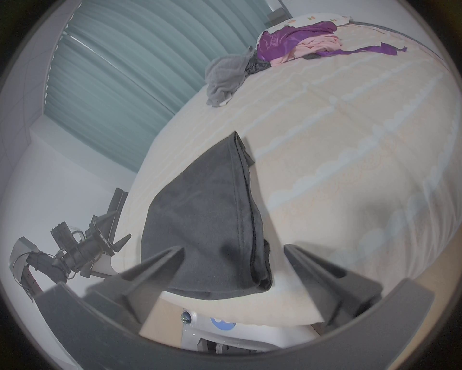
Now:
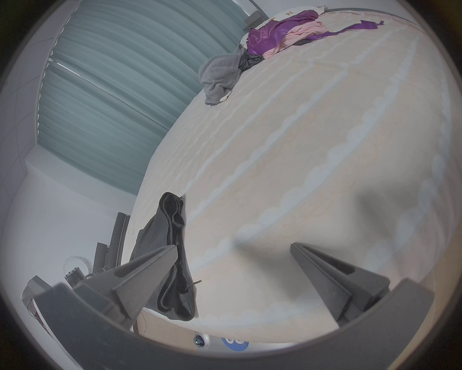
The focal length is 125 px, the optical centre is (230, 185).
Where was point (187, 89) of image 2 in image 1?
[198, 76]
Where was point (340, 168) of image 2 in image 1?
[274, 211]
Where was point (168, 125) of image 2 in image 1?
[175, 110]
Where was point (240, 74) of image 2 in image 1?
[245, 77]
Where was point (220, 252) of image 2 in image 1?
hidden
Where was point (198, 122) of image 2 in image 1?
[198, 121]
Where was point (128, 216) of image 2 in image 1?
[125, 193]
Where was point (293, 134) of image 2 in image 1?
[256, 167]
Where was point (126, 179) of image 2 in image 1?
[128, 156]
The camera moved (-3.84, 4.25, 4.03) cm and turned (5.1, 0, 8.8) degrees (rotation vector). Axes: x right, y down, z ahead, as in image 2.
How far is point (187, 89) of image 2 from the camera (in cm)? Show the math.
In image 1: (198, 76)
Lens distortion: too large to triangulate
Depth by eye ≈ 117.1 cm
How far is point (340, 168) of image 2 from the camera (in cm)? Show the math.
In image 1: (274, 211)
Lens distortion: too large to triangulate
Depth by eye ≈ 7.8 cm
